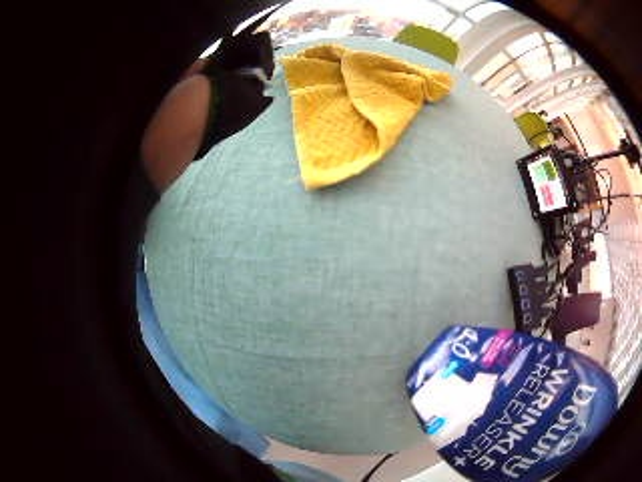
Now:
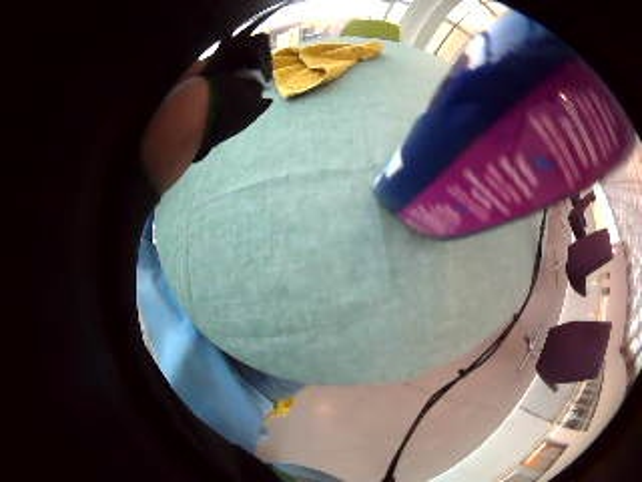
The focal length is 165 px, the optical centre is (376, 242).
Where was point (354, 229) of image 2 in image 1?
[362, 385]
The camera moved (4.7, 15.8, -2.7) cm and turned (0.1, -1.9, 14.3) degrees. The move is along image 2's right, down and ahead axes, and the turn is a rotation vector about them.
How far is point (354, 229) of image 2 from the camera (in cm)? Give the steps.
In image 1: (362, 385)
Lens distortion: too large to triangulate
Estimated depth ~ 15.4 cm
